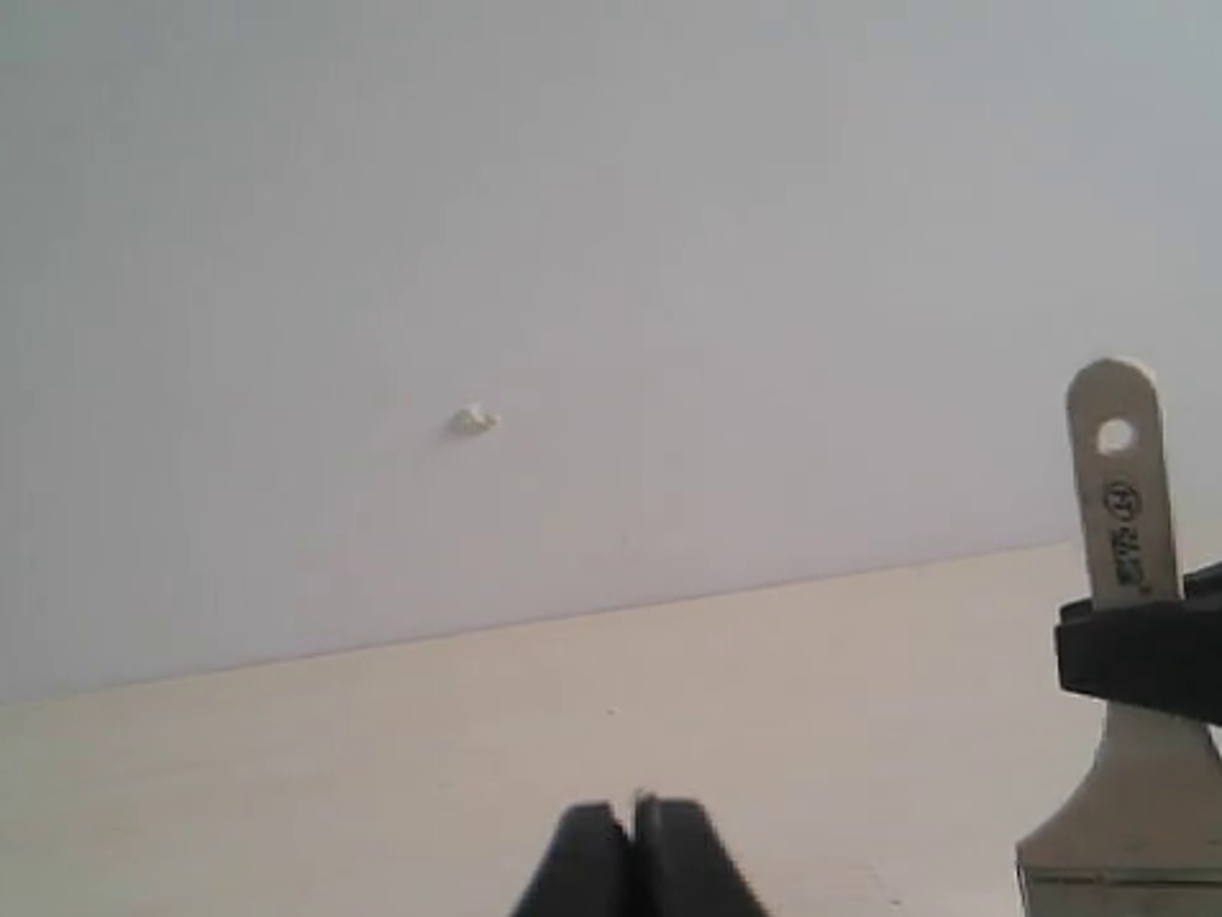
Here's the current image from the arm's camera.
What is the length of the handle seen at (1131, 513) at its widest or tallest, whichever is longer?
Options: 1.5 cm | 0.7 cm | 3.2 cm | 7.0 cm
7.0 cm
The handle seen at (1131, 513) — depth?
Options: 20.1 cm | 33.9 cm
33.9 cm
